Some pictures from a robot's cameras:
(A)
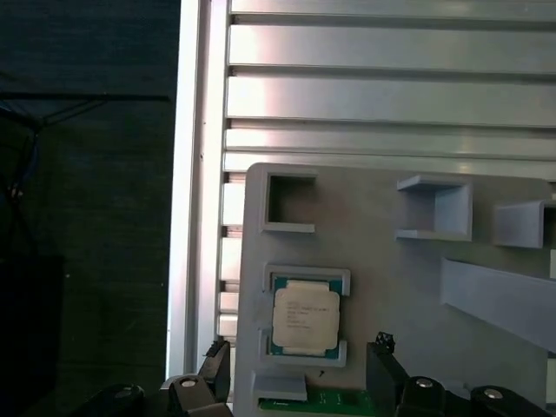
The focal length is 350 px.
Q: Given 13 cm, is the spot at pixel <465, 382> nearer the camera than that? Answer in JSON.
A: {"estimate": false}
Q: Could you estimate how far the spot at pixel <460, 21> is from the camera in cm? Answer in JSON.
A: {"estimate_cm": 25}
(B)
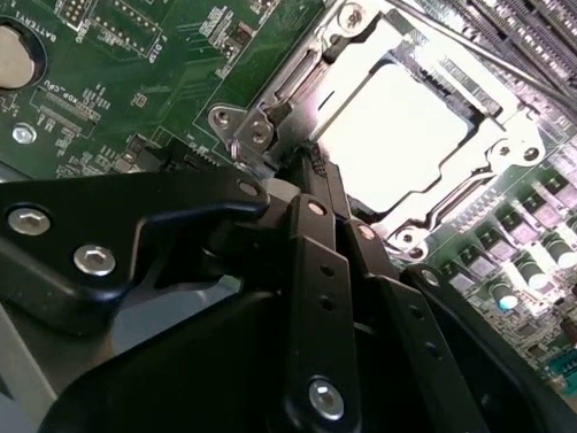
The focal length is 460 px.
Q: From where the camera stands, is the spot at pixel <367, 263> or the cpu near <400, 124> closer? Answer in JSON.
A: {"estimate": "spot at pixel <367, 263>"}
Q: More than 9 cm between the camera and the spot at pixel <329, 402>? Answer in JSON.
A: {"estimate": false}
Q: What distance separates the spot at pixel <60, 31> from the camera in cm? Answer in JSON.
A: {"estimate_cm": 14}
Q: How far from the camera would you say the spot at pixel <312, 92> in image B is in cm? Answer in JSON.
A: {"estimate_cm": 14}
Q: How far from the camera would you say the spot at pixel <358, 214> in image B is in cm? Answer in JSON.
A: {"estimate_cm": 17}
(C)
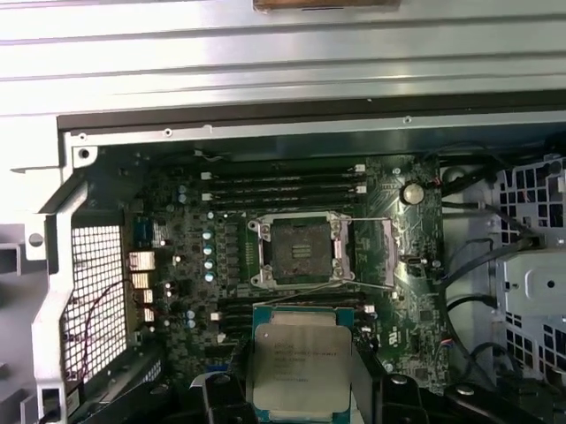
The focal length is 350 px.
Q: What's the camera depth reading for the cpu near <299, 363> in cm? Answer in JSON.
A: {"estimate_cm": 15}
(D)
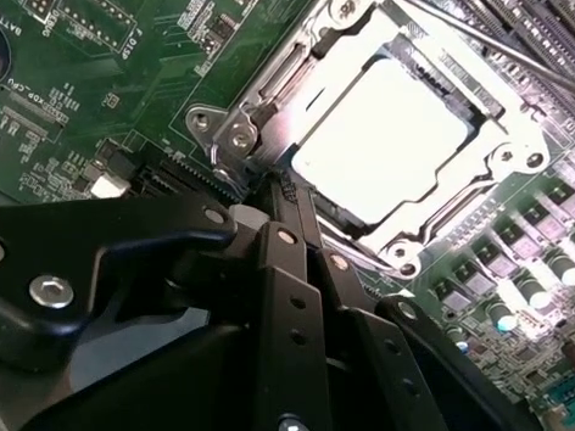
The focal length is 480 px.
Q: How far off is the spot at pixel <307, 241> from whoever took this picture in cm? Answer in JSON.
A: {"estimate_cm": 13}
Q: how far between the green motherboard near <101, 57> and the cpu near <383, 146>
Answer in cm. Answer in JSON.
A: {"estimate_cm": 9}
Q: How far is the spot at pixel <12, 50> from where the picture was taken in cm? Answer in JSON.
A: {"estimate_cm": 14}
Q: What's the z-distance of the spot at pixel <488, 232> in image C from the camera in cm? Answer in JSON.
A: {"estimate_cm": 36}
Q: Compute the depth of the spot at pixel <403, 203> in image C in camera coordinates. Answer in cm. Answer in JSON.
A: {"estimate_cm": 35}
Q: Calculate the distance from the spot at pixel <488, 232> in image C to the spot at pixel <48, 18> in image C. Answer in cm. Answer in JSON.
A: {"estimate_cm": 52}
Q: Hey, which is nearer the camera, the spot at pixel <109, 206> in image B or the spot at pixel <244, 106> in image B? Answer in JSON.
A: {"estimate": "spot at pixel <109, 206> in image B"}
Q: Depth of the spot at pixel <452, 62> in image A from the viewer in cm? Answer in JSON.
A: {"estimate_cm": 25}
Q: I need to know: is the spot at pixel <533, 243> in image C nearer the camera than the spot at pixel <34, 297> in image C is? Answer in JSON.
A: {"estimate": true}
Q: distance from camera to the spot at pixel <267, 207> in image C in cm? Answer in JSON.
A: {"estimate_cm": 35}
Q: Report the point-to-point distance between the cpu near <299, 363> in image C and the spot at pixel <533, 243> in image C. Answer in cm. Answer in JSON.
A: {"estimate_cm": 25}
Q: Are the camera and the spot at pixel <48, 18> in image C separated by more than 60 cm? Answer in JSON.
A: {"estimate": false}
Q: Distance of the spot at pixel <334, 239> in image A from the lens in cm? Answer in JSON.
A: {"estimate_cm": 24}
